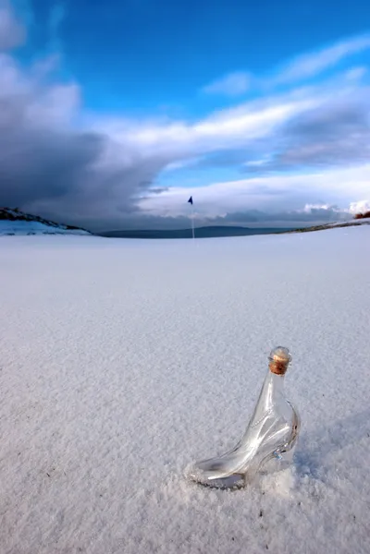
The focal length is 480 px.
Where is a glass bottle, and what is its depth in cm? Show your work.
Position in the image: (259, 435)
Opposite edges: (226, 487), (290, 357)
Size in the image = √((290 − 226)² + (487 − 357)²) = 145 px
Actual size ≈ 14.5 cm
Depth = focal length × actual size / size in the image = 480 × 14.5 / 145 = 48.0 cm
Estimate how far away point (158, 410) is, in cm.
62.4
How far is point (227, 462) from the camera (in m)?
0.49
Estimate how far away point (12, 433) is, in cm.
58.3
